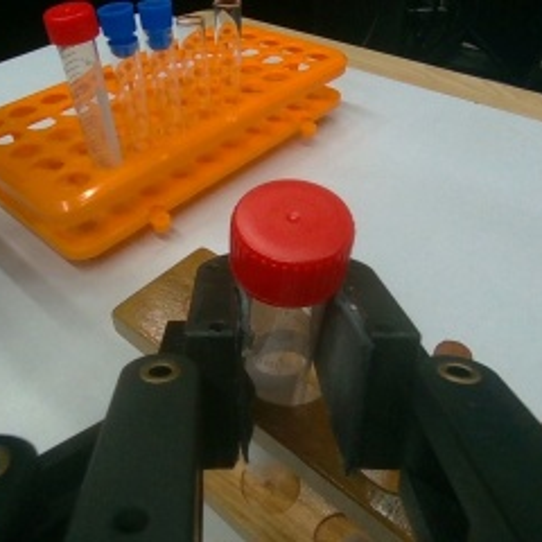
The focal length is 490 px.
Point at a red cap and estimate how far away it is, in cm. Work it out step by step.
Location: (290, 229)
Edges: (292, 181), (292, 306)
Size in the image = 306 - 181 = 125 px
Actual size ≈ 1.8 cm
Distance = focal length × actual size / size in the image = 490 × 1.8 / 125 = 7.1 cm
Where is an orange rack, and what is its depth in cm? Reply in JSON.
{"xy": [84, 204], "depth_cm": 23.5}
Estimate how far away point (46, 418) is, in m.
0.203
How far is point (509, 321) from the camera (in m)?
0.230
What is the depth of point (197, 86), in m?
0.309
